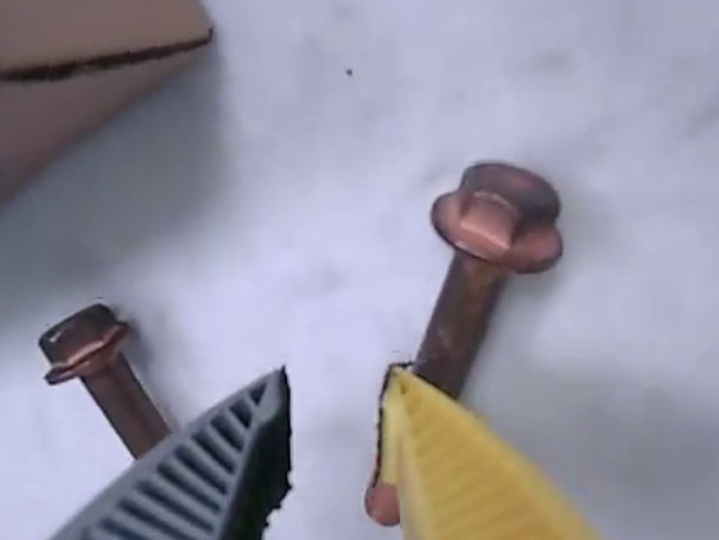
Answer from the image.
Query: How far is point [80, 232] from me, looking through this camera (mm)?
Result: 161 mm
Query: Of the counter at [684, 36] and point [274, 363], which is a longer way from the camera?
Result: point [274, 363]
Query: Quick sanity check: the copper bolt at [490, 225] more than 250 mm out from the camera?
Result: no
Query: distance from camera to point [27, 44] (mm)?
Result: 90 mm
